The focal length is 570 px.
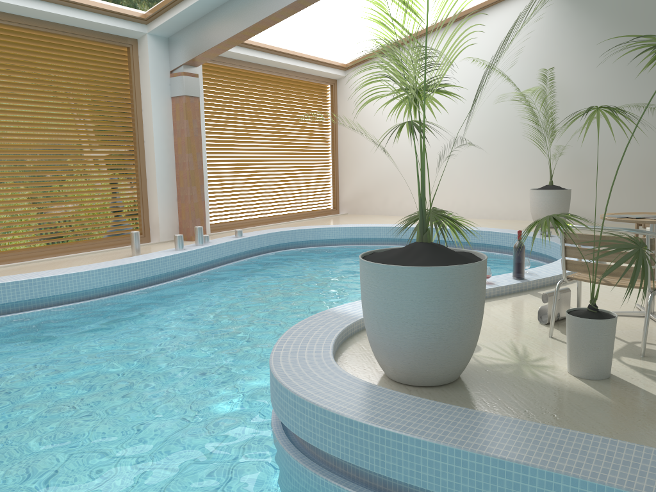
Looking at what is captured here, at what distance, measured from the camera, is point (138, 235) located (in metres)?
7.34

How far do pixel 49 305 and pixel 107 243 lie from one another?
2.40 m

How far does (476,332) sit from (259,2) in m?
6.10

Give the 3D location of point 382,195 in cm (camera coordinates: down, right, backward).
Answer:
(-112, 119, -1244)

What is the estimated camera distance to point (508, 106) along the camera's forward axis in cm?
1069

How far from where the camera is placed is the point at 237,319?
5.18 metres

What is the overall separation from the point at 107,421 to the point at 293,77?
30.8ft

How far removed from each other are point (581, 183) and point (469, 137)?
2262 millimetres

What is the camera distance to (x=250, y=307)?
5.62 m

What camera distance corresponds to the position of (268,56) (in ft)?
34.2

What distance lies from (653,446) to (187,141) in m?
7.56

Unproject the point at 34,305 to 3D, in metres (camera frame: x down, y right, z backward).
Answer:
(0.60, -2.96, -5.73)

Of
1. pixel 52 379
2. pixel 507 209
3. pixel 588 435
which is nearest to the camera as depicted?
pixel 588 435

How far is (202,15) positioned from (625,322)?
22.2ft

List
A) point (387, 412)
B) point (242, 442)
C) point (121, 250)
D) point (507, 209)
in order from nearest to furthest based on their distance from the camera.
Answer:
point (387, 412) < point (242, 442) < point (121, 250) < point (507, 209)

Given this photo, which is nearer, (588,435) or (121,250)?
(588,435)

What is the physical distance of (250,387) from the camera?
3596 mm

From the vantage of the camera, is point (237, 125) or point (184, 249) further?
point (237, 125)

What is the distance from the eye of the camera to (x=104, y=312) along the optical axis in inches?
219

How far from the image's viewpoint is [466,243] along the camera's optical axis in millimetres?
9094

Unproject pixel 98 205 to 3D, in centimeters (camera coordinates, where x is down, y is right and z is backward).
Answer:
(-58, -333, -826)

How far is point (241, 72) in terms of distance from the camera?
10.5 meters
